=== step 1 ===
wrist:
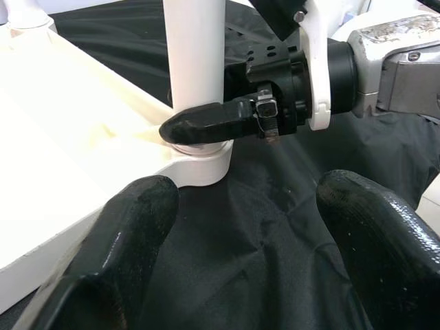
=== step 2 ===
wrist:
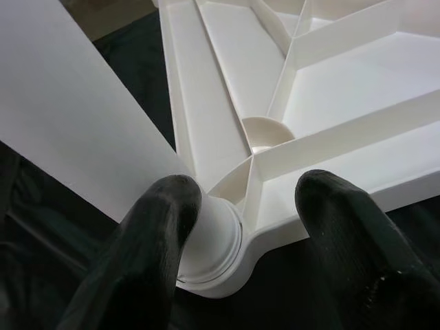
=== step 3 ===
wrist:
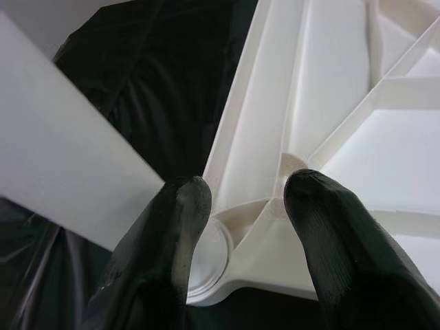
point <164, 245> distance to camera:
6 cm
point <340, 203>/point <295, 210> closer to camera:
point <340, 203>
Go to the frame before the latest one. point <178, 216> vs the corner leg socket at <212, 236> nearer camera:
point <178, 216>
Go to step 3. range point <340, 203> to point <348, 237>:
1 cm
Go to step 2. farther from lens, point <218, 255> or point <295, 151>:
point <295, 151>
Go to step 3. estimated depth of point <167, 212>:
7 cm
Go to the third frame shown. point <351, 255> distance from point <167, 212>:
4 cm
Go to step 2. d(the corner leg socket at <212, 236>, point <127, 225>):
5 cm
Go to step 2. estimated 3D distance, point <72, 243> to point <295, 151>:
17 cm
